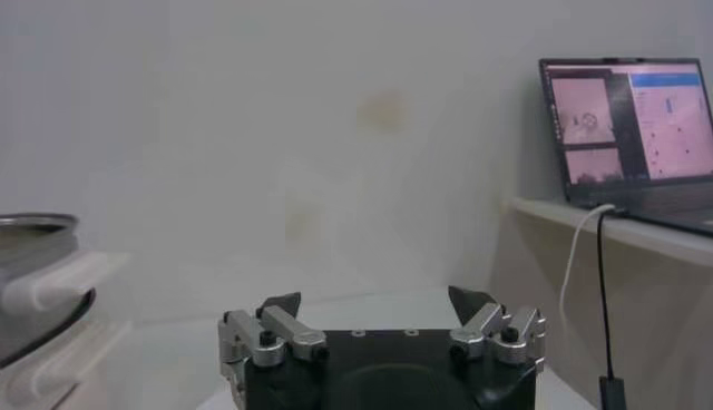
> i need the depth for the laptop located at (630, 124)
Use m.
roughly 0.661 m
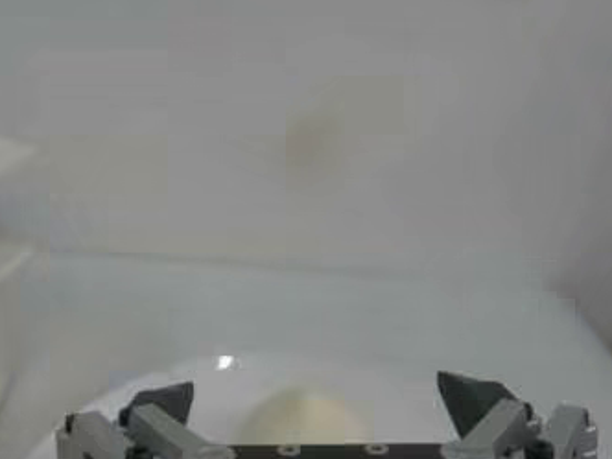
> i need the depth for point (325, 85)
Use m.
roughly 0.576 m
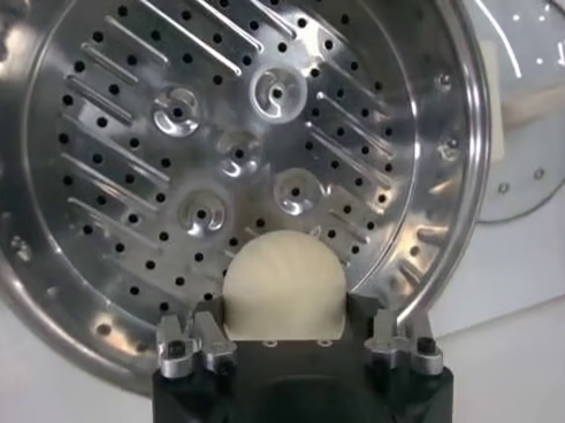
> i need the depth for the bare perforated tray located at (130, 172)
Use m.
roughly 0.262 m
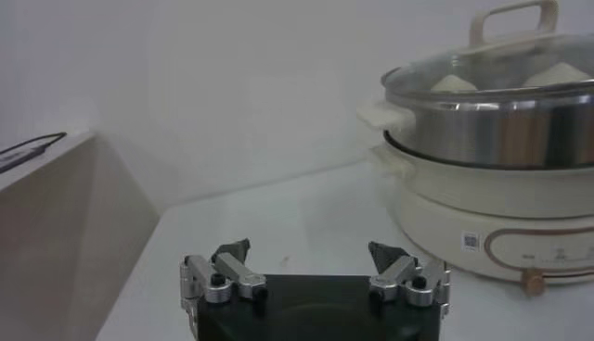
> i need the depth for the steamer located at (484, 175)
Use m.
roughly 0.287 m
